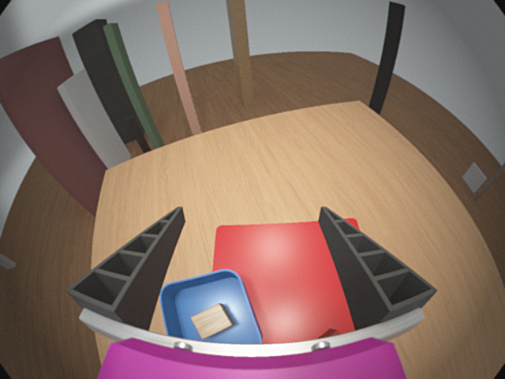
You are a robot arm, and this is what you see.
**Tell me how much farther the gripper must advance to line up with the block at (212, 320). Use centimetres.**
Approximately 3.2 cm.

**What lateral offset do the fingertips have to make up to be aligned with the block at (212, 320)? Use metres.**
0.060 m to the left to line up with the block at (212, 320).

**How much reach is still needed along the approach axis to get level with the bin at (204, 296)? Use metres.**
The bin at (204, 296) is 0.085 m ahead.

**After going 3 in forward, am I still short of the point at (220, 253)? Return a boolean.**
true

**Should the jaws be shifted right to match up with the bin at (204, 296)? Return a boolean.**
false

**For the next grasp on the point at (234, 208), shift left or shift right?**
Going by the photo, left.

